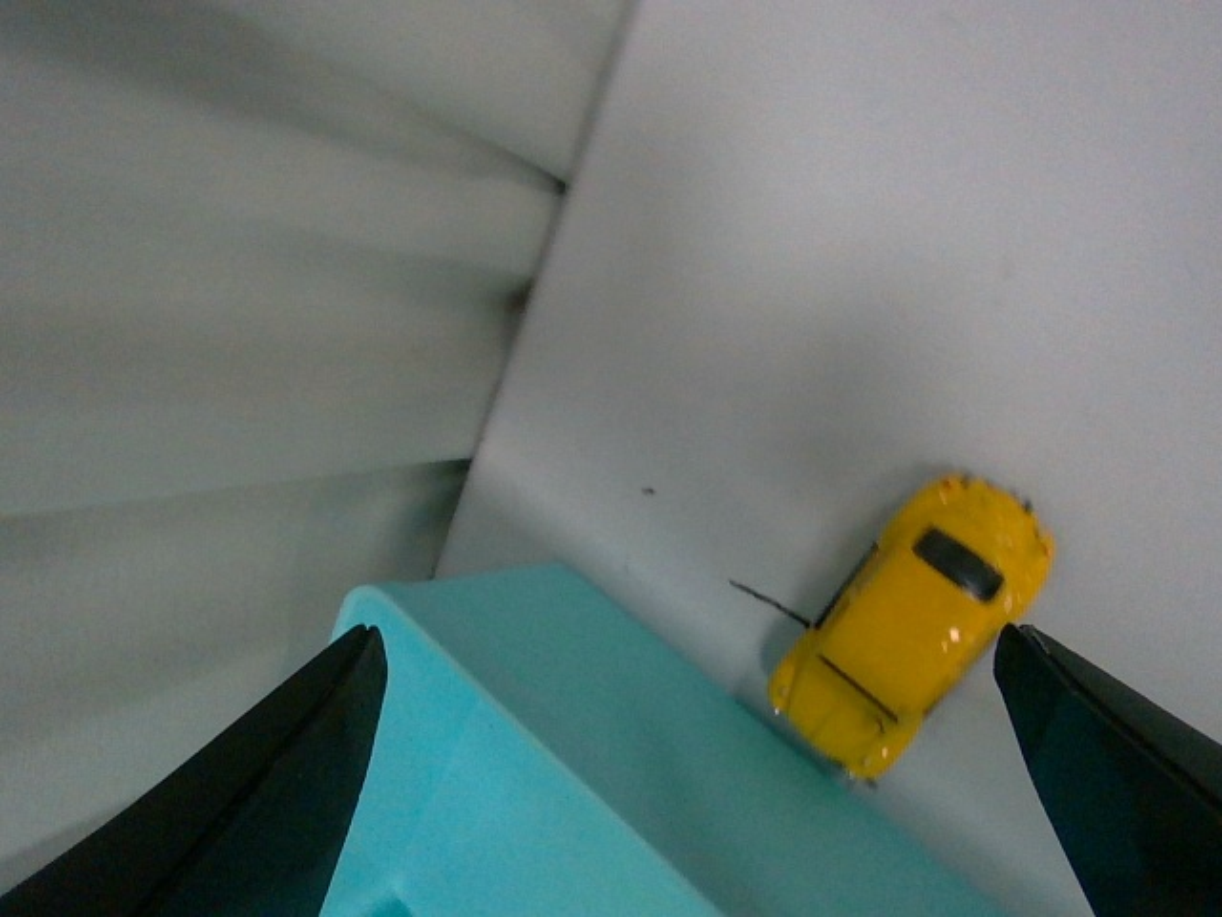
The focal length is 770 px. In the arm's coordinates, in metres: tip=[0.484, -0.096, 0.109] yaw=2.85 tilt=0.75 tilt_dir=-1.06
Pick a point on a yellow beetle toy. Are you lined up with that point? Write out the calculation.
Yellow beetle toy: at (913, 621)
Going straight down, the gripper lands at: (913, 534)
Gap right in the picture ≈ 0.003 m
Gap up in the picture ≈ -0.024 m
Picture right, in the arm's axes = (cos(yaw), sin(yaw)) = (cos(2.85), sin(2.85)) = (-0.958, 0.287)
Picture up, in the arm's axes = (-sin(yaw), cos(yaw)) = (-0.287, -0.958)
Move = gap right * picture right + gap up * picture up = 0.003 * (-0.958, 0.287) + (-0.024) * (-0.287, -0.958) = (0.004, 0.024) m
Target = tip + move = (0.484, -0.096) + (0.004, 0.024) = (0.488, -0.072) m
Distance to move = sqrt(0.004^2 + 0.024^2) = 0.024 m
Lined up (within 0.02 m)? 0.024 >= 0.02, so no
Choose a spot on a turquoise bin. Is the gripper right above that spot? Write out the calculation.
Turquoise bin: at (573, 765)
Going straight down, the gripper lands at: (913, 534)
Gap right in the picture ≈ -0.072 m
Gap up in the picture ≈ -0.063 m
Picture right, in the arm's axes = (cos(yaw), sin(yaw)) = (cos(2.85), sin(2.85)) = (-0.958, 0.287)
Picture up, in the arm's axes = (-sin(yaw), cos(yaw)) = (-0.287, -0.958)
Move = gap right * picture right + gap up * picture up = -0.072 * (-0.958, 0.287) + (-0.063) * (-0.287, -0.958) = (0.087, 0.040) m
Target = tip + move = (0.484, -0.096) + (0.087, 0.040) = (0.571, -0.056) m
Distance to move = sqrt(0.087^2 + 0.040^2) = 0.096 m
Lined up (within 0.02 m)? 0.096 >= 0.02, so no
